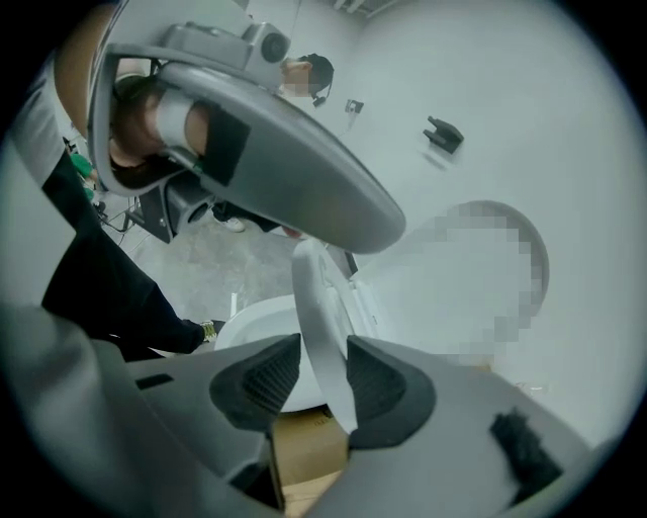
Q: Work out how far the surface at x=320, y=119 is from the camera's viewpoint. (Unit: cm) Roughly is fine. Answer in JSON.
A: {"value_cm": 173}
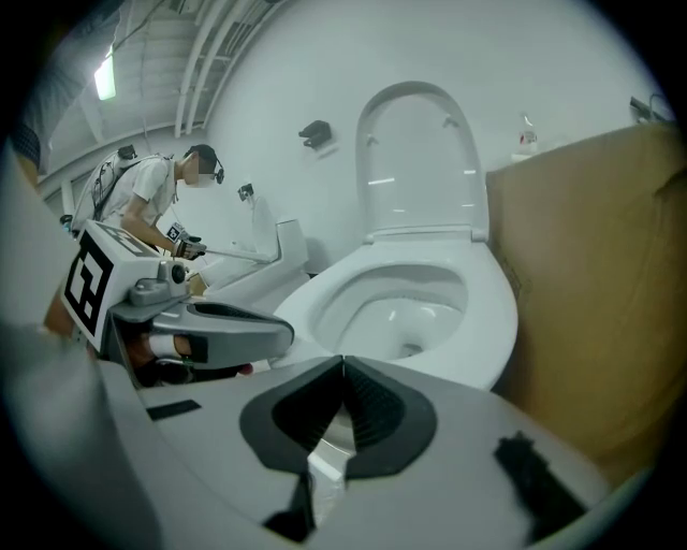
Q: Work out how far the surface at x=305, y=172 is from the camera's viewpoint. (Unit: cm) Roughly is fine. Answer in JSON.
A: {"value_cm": 99}
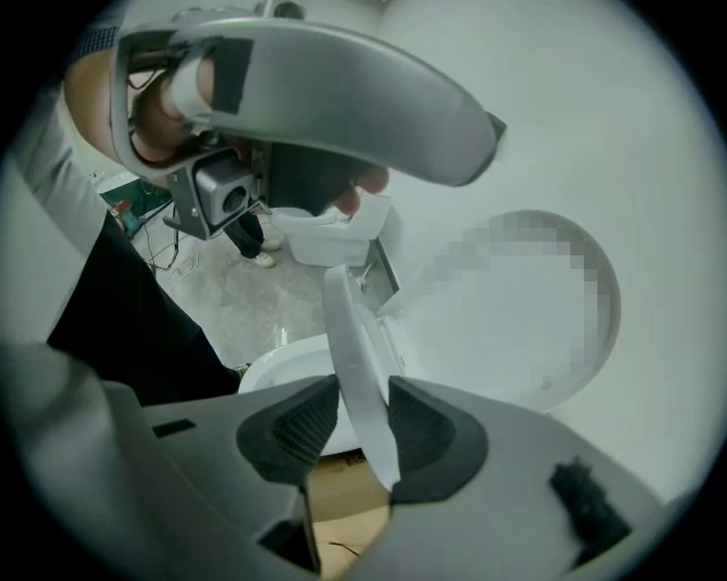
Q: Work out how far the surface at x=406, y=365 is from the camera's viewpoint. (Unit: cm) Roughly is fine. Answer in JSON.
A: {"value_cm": 47}
